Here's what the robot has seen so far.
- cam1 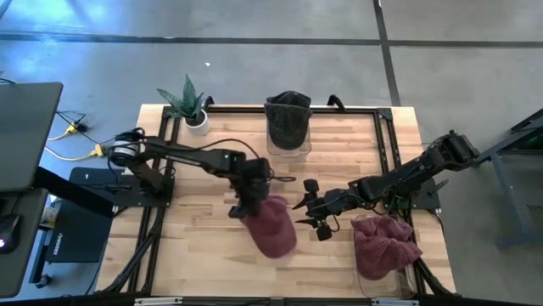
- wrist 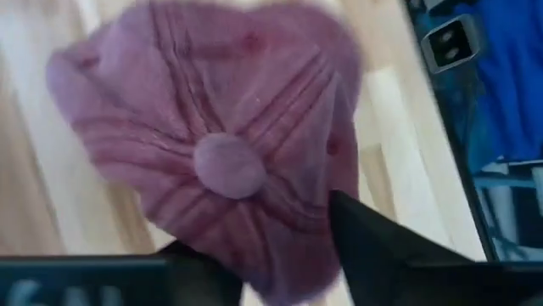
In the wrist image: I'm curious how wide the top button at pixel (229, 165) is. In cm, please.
2.4 cm
